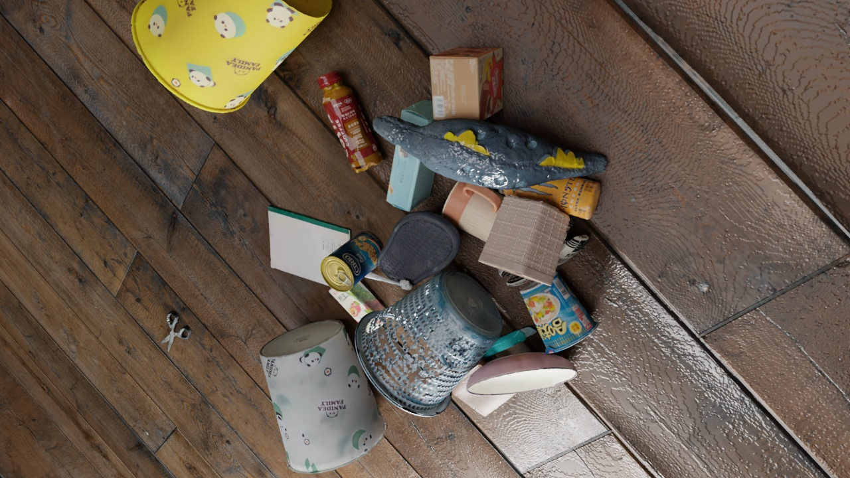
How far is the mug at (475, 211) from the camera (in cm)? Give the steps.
Edges: (446, 199), (495, 220)
Real span ≈ 8.5 cm
Span in the image = √((495 − 446)² + (220 − 199)²) = 53 px
Focal length ≈ 610 px
Distance from the camera = focal length × real span / span in the image = 610 × 8.5 / 53 = 97.8 cm
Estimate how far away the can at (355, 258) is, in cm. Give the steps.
Edges: (325, 281), (380, 241)
Real span ≈ 13.0 cm
Span in the image = √((380 − 325)² + (281 − 241)²) = 68 px
Distance from the camera = focal length × real span / span in the image = 610 × 13.0 / 68 = 116.6 cm
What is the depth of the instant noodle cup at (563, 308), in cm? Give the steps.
Edges: (537, 284), (568, 348)
Real span ≈ 11.7 cm
Span in the image = √((568 − 537)² + (348 − 284)²) = 71 px
Distance from the camera = focal length × real span / span in the image = 610 × 11.7 / 71 = 100.5 cm
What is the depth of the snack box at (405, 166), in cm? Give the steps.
Edges: (425, 100), (406, 211)
Real span ≈ 18.9 cm
Span in the image = √((425 − 406)² + (211 − 100)²) = 113 px
Distance from the camera = focal length × real span / span in the image = 610 × 18.9 / 113 = 102.0 cm
